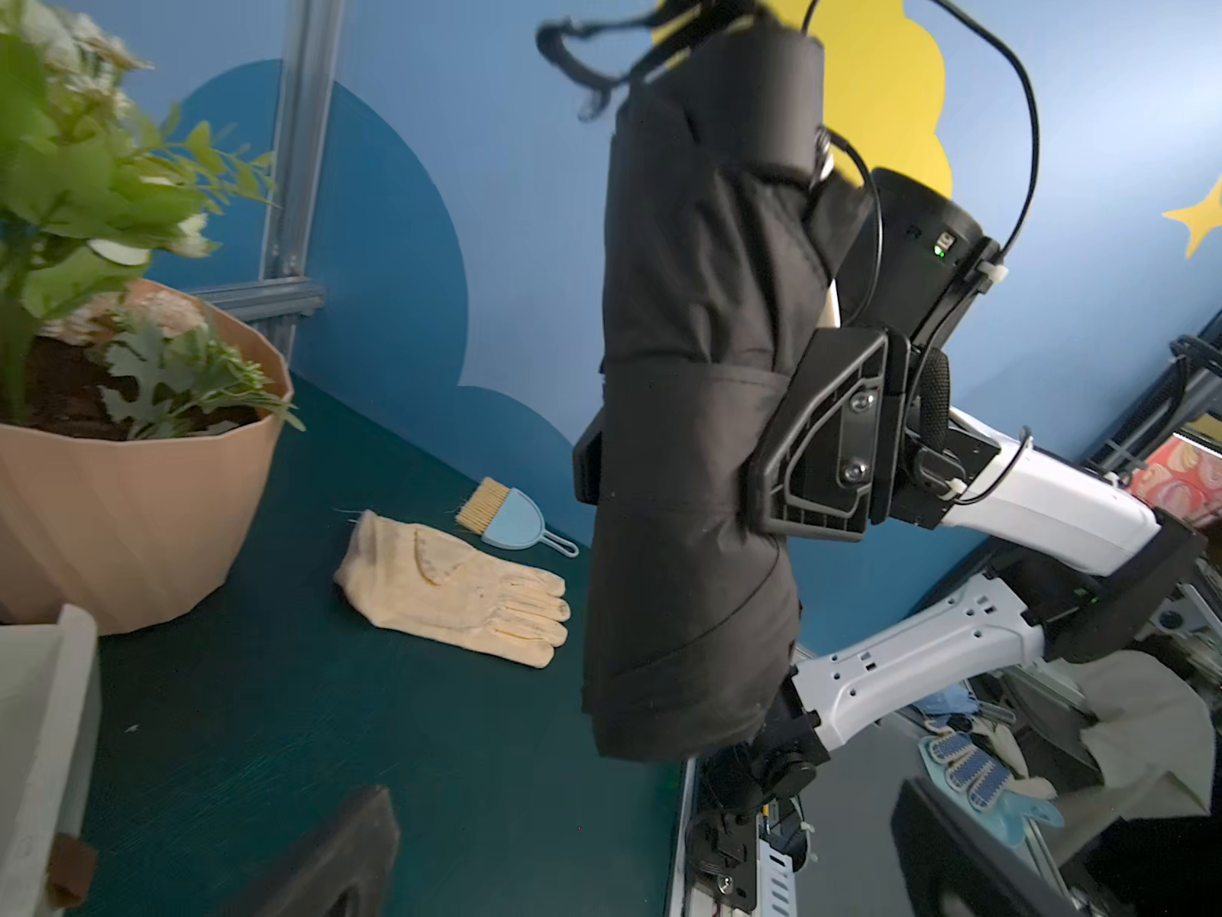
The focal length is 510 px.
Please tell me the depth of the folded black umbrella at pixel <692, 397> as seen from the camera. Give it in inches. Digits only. 5
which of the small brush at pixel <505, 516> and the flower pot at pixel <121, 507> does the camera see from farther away small brush
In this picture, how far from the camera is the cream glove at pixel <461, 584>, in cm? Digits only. 54
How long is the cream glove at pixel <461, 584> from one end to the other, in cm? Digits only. 23
